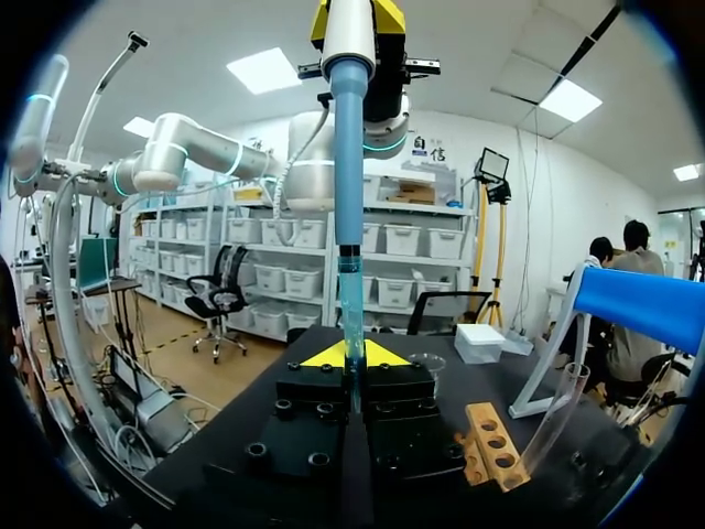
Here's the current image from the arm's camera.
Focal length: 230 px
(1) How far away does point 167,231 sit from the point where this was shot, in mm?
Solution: Point 167,231 sits about 2267 mm away.
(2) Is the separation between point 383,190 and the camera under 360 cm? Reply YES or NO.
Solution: YES
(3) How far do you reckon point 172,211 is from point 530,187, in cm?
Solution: roughly 467.6 cm
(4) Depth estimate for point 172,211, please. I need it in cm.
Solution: Around 251.4 cm.
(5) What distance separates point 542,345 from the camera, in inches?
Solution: Point 542,345 sits about 65.4 in away.
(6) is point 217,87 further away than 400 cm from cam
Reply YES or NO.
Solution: NO
